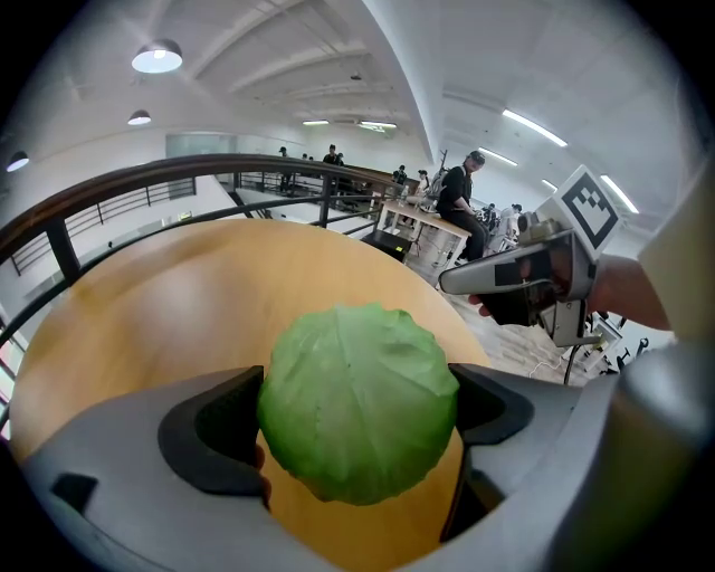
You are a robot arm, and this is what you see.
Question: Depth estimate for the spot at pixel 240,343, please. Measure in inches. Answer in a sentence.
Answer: Relative to the camera, the spot at pixel 240,343 sits at a depth of 7.2 in.

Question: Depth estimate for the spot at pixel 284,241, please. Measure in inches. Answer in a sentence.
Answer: Relative to the camera, the spot at pixel 284,241 sits at a depth of 17.1 in.

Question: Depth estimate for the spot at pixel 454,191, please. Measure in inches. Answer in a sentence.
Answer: Relative to the camera, the spot at pixel 454,191 sits at a depth of 66.4 in.

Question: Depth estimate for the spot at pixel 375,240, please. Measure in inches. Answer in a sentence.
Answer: Relative to the camera, the spot at pixel 375,240 sits at a depth of 56.1 in.

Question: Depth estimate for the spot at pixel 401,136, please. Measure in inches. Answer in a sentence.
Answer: Relative to the camera, the spot at pixel 401,136 sits at a depth of 192.3 in.

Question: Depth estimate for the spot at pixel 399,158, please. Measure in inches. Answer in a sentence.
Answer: Relative to the camera, the spot at pixel 399,158 sits at a depth of 209.9 in.

